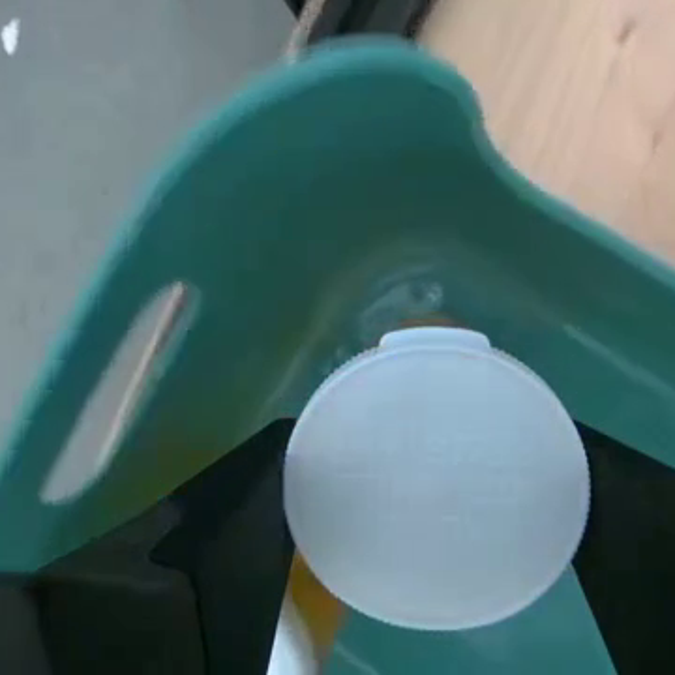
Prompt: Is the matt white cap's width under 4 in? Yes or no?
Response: yes

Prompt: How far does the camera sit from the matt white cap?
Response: about 3 in

